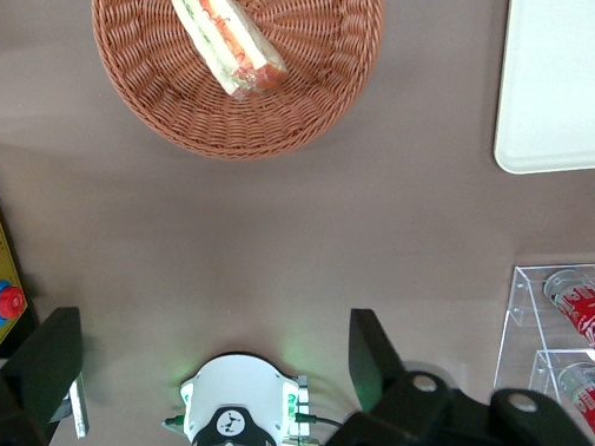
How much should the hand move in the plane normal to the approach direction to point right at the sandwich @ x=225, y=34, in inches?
0.5 inches to the left / 5.2 inches up
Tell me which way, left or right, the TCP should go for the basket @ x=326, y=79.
right
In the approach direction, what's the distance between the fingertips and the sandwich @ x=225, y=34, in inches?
roughly 11.1 inches
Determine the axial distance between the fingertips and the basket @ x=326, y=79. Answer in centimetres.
roughly 36.1 centimetres
